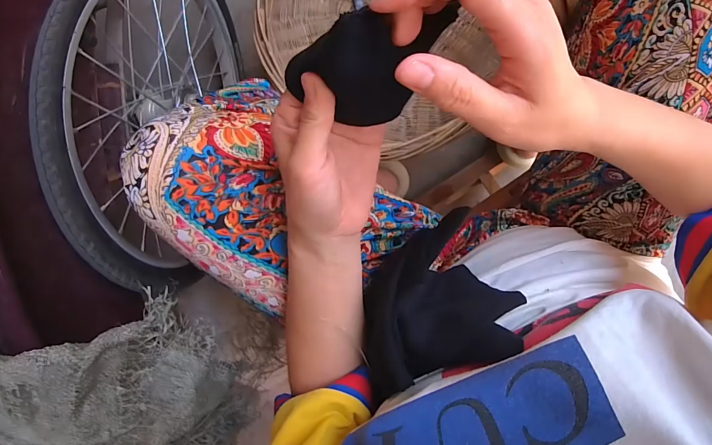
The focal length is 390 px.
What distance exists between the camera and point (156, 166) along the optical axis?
0.262m

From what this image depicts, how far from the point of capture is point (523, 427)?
0.597 feet

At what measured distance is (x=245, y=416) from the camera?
1.689 ft

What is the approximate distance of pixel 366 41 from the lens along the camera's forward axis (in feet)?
0.545

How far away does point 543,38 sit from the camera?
0.130m

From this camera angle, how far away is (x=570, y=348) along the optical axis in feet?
0.633

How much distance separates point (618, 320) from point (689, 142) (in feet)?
0.419

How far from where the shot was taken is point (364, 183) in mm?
254

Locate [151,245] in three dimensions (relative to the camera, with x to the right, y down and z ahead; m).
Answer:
(-0.254, 0.033, 0.431)

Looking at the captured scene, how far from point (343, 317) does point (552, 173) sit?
239 millimetres

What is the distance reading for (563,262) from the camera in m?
0.303

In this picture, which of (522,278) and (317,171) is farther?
(522,278)

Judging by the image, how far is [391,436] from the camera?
227 mm

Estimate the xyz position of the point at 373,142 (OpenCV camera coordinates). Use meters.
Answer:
(0.011, -0.053, 0.256)

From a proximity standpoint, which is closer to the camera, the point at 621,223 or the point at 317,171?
the point at 317,171

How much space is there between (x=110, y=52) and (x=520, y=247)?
0.548m

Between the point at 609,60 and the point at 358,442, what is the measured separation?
1.148 ft

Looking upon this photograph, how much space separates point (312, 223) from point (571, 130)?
6.13 inches

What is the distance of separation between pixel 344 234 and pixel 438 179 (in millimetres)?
465

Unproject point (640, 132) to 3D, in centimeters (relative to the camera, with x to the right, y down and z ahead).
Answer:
(16.3, -5.0, 17.6)
